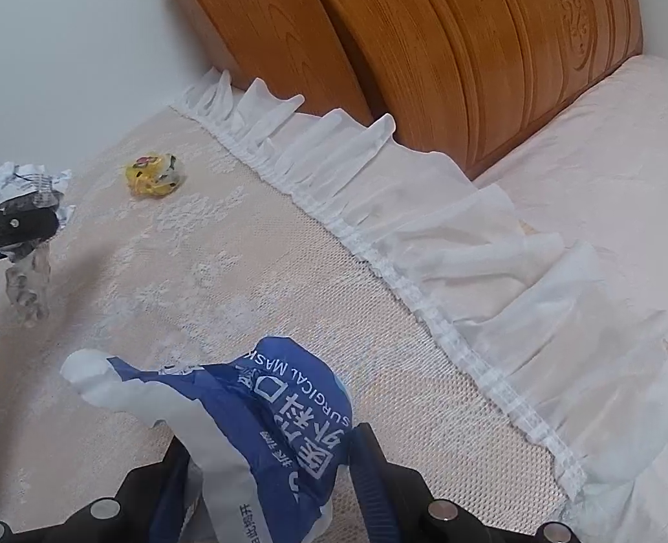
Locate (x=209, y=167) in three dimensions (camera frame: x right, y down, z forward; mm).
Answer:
(-112, -100, 354)

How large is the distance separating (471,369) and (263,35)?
0.414 metres

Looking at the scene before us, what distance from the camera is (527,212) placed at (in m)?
0.620

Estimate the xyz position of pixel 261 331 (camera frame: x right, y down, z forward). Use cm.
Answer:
(-4.2, 3.5, 22.6)

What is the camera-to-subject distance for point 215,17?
1.197 ft

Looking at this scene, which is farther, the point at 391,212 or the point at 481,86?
the point at 481,86

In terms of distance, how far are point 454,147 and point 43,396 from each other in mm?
627

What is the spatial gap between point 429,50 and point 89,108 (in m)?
0.459

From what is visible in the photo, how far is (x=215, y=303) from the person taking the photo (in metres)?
0.249

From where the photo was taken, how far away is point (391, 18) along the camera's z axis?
1.461ft

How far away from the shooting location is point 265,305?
0.236 metres

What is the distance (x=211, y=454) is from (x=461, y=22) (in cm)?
63.1

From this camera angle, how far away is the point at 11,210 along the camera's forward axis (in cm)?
17.2

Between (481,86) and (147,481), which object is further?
(481,86)

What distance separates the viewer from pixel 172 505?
0.244ft

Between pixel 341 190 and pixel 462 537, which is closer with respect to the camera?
pixel 462 537

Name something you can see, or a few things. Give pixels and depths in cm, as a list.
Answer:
- blue mask packet (274, 427): 10.6 cm

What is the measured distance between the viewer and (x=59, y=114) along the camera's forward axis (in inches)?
15.82
